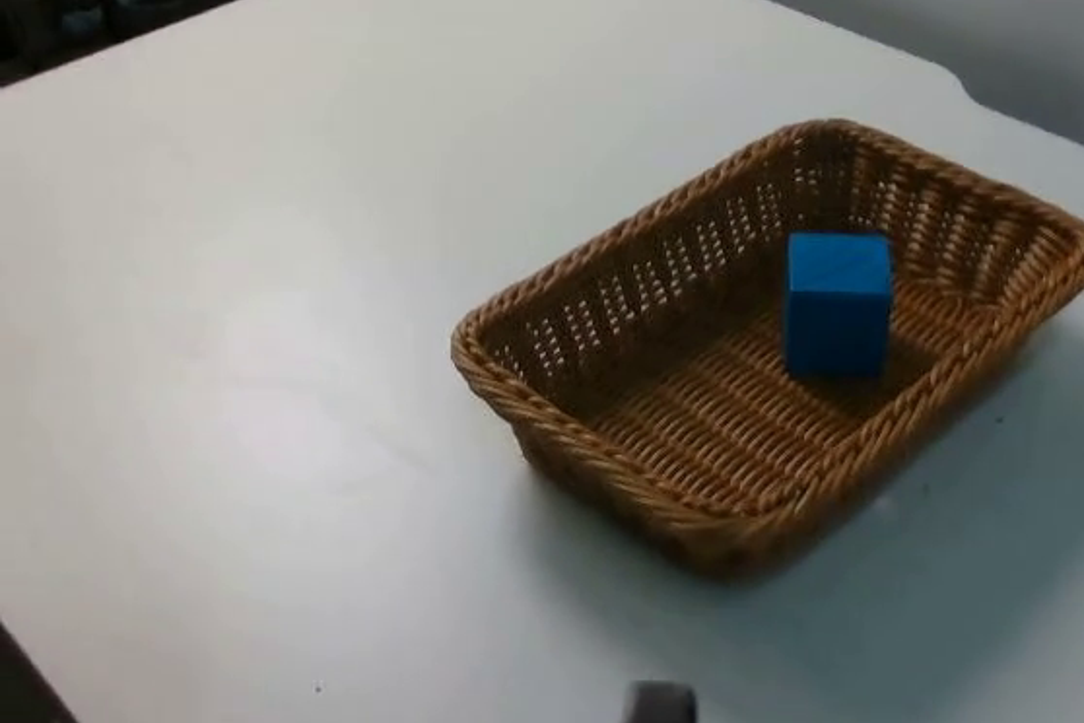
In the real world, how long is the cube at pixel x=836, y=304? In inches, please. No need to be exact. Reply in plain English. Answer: around 3 in
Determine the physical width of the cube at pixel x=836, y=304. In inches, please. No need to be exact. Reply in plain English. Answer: The cube at pixel x=836, y=304: about 2 in.
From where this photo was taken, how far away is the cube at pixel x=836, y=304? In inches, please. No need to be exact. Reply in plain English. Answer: Estimated at 23 in.
